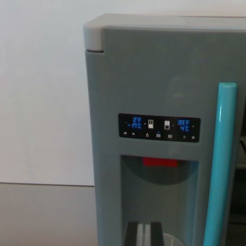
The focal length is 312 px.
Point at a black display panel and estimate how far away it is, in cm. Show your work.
Location: (159, 127)
Endpoints: (119, 125), (199, 130)
Apparent size = sqrt((199 - 119)^2 + (130 - 125)^2) = 80 px
True size ≈ 8.9 cm
Depth = focal length * true size / apparent size = 312 * 8.9 / 80 = 34.7 cm
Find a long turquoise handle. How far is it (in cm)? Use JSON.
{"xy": [220, 164], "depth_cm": 33.7}
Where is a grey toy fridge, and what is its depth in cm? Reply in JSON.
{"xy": [168, 66], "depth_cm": 31.4}
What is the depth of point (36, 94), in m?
0.573
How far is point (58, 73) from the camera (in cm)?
55.3
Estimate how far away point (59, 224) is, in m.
0.668
